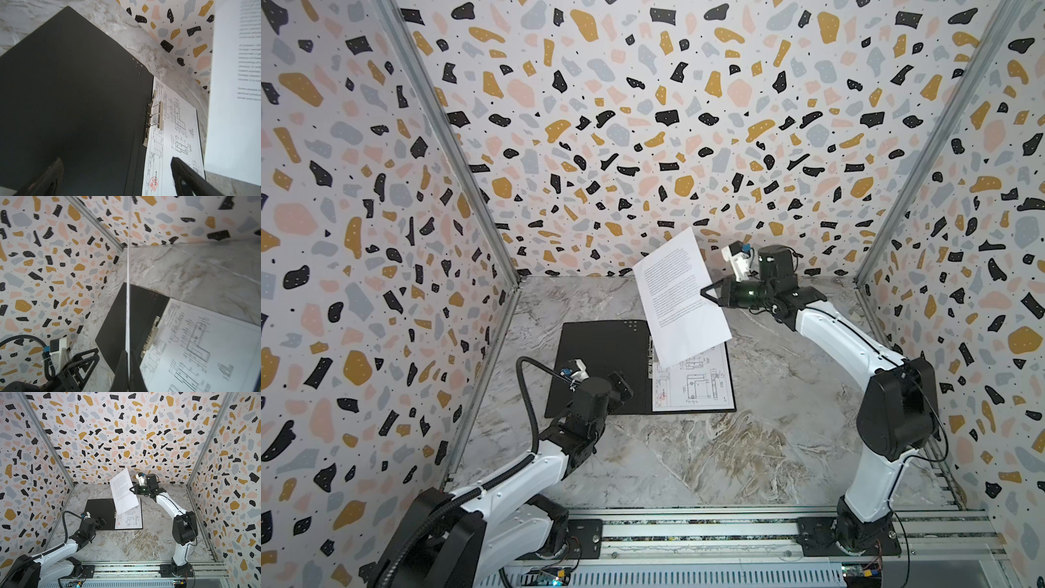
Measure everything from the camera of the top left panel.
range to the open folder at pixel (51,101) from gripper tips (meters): 0.127
